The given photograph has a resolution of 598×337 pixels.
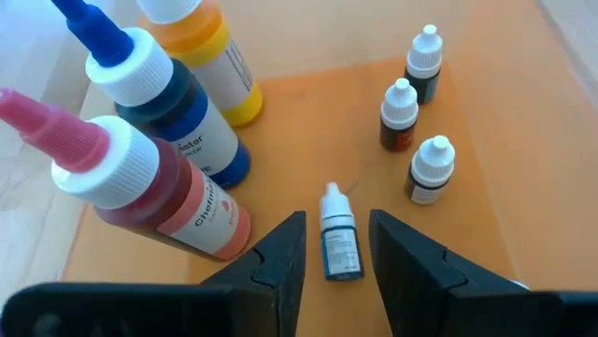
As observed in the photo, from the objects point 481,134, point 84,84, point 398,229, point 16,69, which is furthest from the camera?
point 16,69

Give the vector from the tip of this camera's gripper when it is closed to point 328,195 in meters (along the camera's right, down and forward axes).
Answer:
(0.004, -0.007, 0.049)

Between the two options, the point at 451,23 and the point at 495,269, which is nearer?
the point at 495,269

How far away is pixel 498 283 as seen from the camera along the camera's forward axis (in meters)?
0.06

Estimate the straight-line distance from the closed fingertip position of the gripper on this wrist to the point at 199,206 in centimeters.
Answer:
5.2

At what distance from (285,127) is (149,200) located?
0.12 m

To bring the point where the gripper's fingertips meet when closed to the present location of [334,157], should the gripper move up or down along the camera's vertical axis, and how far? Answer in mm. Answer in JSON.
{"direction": "up", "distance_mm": 27}

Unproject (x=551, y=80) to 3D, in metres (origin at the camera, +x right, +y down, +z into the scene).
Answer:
(0.149, -0.055, 0.179)

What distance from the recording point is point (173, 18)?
0.435 ft

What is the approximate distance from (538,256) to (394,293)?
0.345 ft

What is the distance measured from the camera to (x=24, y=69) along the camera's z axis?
290 mm

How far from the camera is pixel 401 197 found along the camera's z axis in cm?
16.5

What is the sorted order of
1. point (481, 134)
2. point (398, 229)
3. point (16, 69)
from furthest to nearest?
1. point (16, 69)
2. point (481, 134)
3. point (398, 229)

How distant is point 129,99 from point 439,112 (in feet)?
0.54

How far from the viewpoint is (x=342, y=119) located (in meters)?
0.19

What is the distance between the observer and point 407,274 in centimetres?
7.2

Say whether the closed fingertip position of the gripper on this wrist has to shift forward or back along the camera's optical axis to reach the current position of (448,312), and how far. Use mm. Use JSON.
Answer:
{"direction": "back", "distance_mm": 54}

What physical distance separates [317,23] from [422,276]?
0.732ft

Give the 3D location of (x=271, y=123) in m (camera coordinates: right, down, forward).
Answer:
(-0.020, -0.033, 0.204)

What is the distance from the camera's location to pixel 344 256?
0.449 feet

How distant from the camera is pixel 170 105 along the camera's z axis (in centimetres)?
12.0

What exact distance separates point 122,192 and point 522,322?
98 mm

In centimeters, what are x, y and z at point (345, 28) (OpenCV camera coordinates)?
(3.3, -10.9, 23.0)

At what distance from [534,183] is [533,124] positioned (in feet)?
0.12

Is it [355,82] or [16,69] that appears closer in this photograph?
[355,82]

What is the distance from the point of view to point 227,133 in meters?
0.16

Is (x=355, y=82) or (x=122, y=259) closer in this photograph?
(x=122, y=259)
